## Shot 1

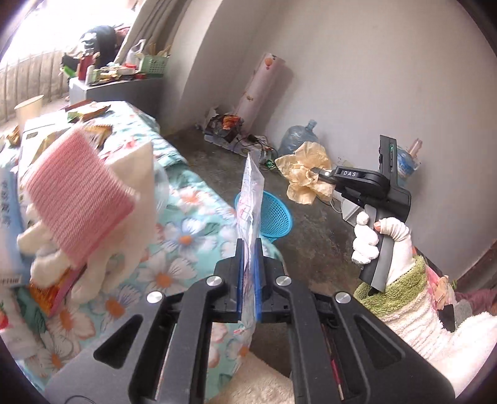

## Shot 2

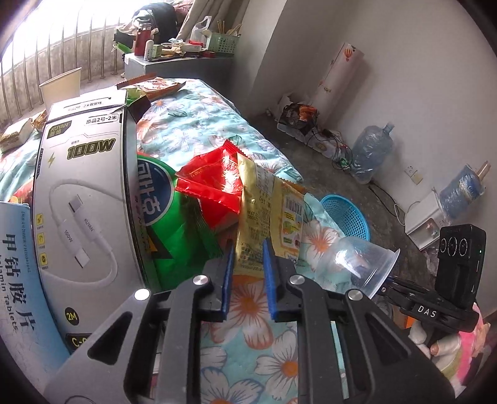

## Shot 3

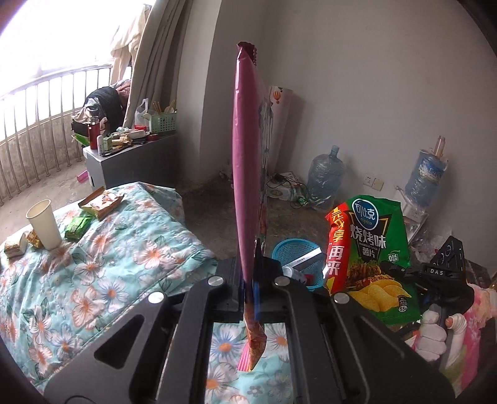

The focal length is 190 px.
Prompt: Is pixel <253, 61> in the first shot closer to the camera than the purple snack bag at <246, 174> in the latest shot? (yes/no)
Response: No

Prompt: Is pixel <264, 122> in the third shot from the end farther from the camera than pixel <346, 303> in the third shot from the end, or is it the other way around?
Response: pixel <264, 122> in the third shot from the end

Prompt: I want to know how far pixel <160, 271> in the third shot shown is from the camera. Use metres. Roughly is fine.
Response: 0.3

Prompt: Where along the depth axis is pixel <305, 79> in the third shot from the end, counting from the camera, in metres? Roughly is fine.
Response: 1.3

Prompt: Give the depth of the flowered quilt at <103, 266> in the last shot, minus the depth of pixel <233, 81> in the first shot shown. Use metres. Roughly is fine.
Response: -1.3

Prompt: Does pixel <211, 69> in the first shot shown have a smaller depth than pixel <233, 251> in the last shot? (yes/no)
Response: No

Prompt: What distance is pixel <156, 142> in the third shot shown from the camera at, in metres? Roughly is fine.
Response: 1.0

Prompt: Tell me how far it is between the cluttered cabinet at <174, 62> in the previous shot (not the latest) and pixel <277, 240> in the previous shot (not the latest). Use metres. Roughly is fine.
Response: 0.9

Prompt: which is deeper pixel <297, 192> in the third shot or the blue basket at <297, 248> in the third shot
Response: pixel <297, 192> in the third shot

